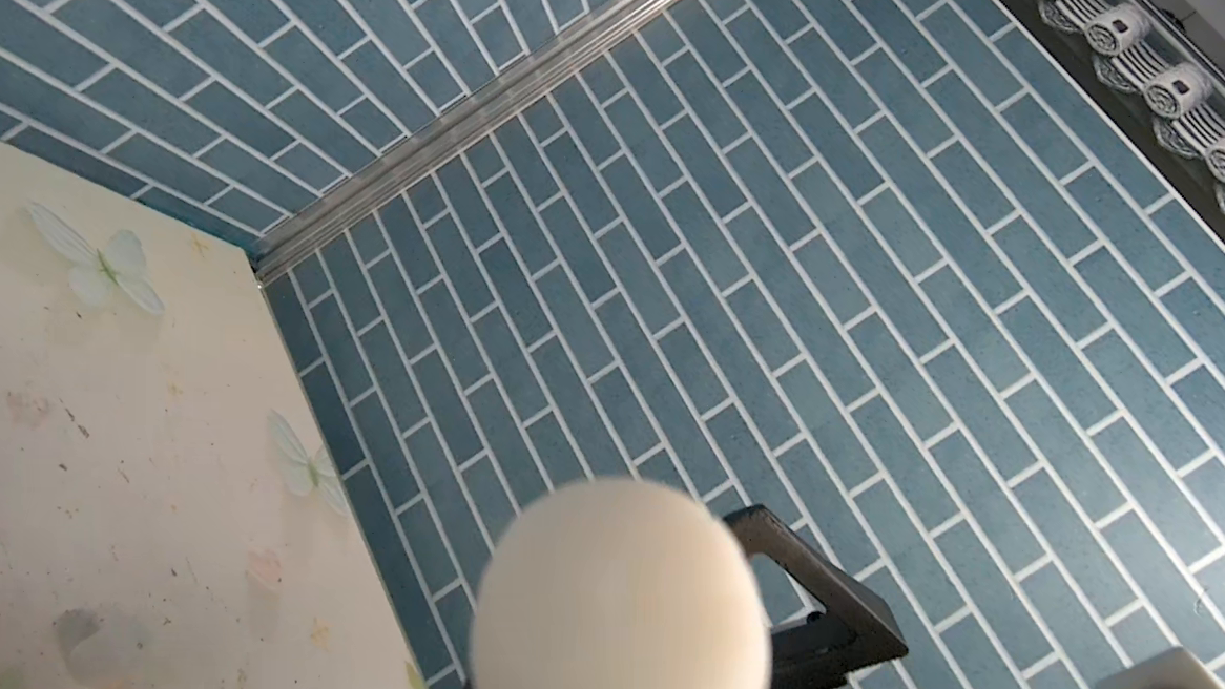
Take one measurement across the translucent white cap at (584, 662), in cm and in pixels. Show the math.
True span ≈ 2.5 cm
Edges: (473, 662), (769, 662)
Span in pixels = 769 − 473 = 296 px
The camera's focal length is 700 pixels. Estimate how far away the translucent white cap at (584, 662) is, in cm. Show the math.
Distance from the camera = focal length × true span / span in pixels = 700 × 2.5 / 296 = 5.9 cm
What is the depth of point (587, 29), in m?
0.792
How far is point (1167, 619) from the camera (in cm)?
59.3
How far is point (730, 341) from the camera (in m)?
0.710
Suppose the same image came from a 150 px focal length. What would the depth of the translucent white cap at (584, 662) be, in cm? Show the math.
Distance from the camera = focal length × true span / span in pixels = 150 × 2.5 / 296 = 1.3 cm
